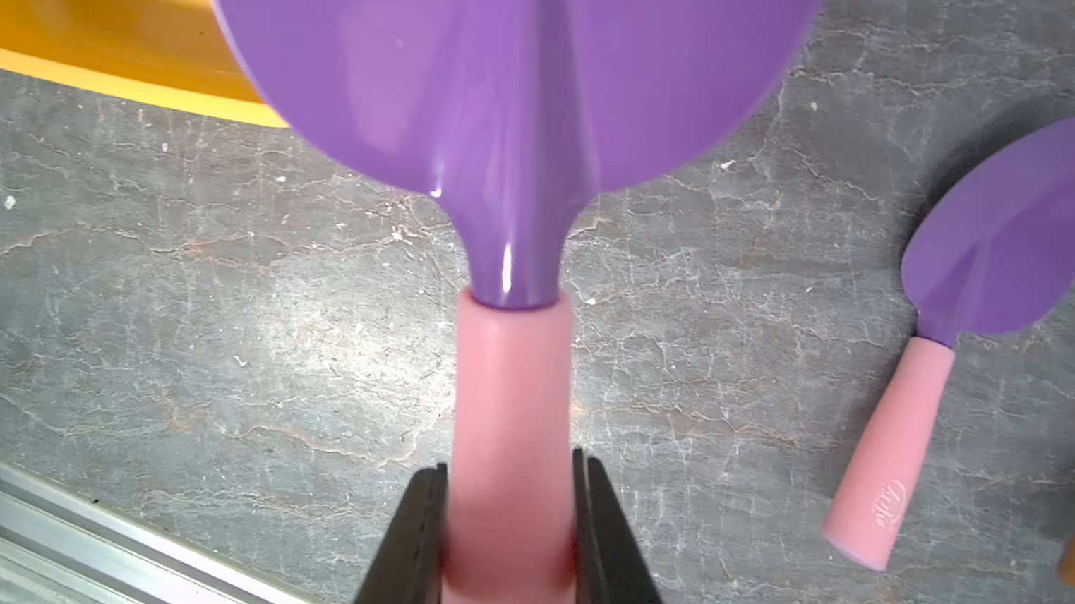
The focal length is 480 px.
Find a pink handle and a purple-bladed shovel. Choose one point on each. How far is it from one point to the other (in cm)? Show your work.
Pink handle: at (877, 486), depth: about 21.8 cm
Purple-bladed shovel: at (999, 248), depth: about 22.6 cm
Gap across the image: about 12.1 cm
Depth gap = 22.6 - 21.8 = 0.8 cm
Straight-line distance = sqrt(gap across the image^2 + depth gap^2) = sqrt(12.1^2 + 0.8^2) = 12.1 cm
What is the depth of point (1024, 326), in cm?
22.9
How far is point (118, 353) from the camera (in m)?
0.288
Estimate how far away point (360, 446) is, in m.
0.277
